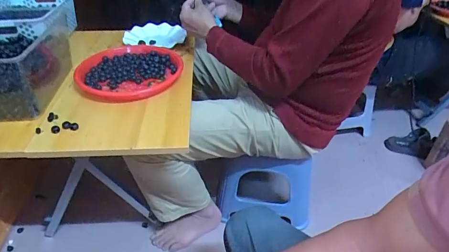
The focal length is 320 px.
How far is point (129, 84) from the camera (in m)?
0.772
